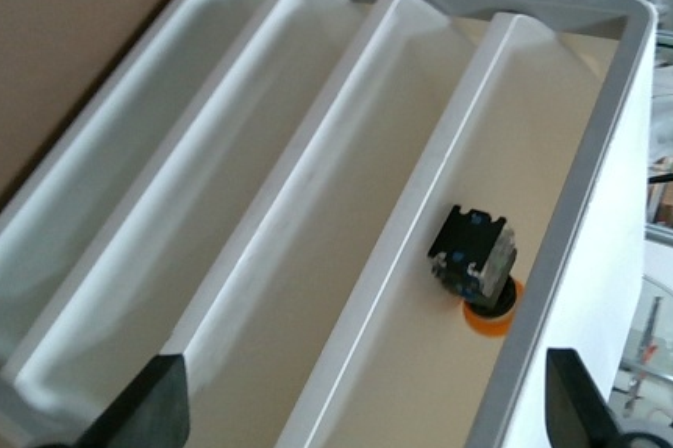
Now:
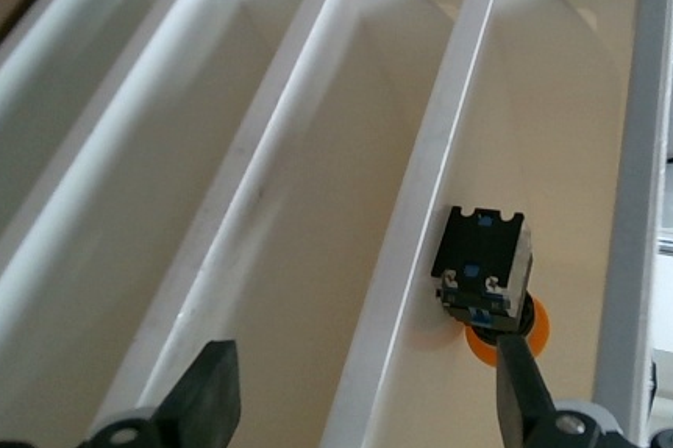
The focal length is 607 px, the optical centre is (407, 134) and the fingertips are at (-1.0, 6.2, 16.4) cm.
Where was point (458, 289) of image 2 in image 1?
[446, 269]
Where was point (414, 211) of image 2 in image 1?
[412, 207]
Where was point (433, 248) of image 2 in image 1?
[431, 235]
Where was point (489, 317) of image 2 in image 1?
[471, 294]
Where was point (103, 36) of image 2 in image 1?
[212, 37]
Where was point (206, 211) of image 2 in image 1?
[267, 188]
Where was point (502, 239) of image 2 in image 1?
[485, 235]
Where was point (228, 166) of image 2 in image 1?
[287, 155]
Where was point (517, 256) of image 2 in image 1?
[496, 250]
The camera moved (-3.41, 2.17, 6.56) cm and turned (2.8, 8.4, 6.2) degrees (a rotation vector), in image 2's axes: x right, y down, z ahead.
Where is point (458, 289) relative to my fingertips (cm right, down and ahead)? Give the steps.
Match in image 1: (446, 269)
Lens distortion: small
With the camera's turn undone = (446, 269) rotated by (-2.8, -8.4, -6.2) degrees = (373, 300)
Shift in x = 373 − 458 = -85 px
Pixels from centre = 373 − 407 = -34 px
Depth = (focal length × move right − pixels from centre × move ahead) / shift = (607 × (-3.41) − (-34) × 6.56) / (-85) = (-2069.87 − (-223.04)) / (-85) = -1846.83 / (-85) = 21.7 cm
Right of the camera = (x − centre x) × depth / focal length = (458 − 407) × 21.7 / 607 = 1.8 cm
Down from the camera = (y − centre y) × depth / focal length = (289 − 134) × 21.7 / 607 = 5.5 cm
Offset = (right, down, depth) − fingertips = (1.8, 5.5, 21.7) − (-1.0, 6.2, 16.4) = (2.8, -0.7, 5.3) cm
Between the fingers? no
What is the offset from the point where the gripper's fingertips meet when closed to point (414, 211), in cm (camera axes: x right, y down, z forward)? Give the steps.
Match in image 1: (412, 207)
Lens distortion: small
With the camera's turn undone = (412, 207) rotated by (-2.8, -8.4, -6.2) degrees = (332, 242)
Shift in x = 332 − 414 = -82 px
Pixels from centre = 332 − 407 = -75 px
Depth = (focal length × move right − pixels from centre × move ahead) / shift = (607 × (-3.41) − (-75) × 6.56) / (-82) = (-2069.87 − (-492)) / (-82) = -1577.87 / (-82) = 19.2 cm
Right of the camera = (x − centre x) × depth / focal length = (414 − 407) × 19.2 / 607 = 0.2 cm
Down from the camera = (y − centre y) × depth / focal length = (211 − 134) × 19.2 / 607 = 2.4 cm
Offset = (right, down, depth) − fingertips = (0.2, 2.4, 19.2) − (-1.0, 6.2, 16.4) = (1.2, -3.8, 2.8) cm
Between the fingers? no
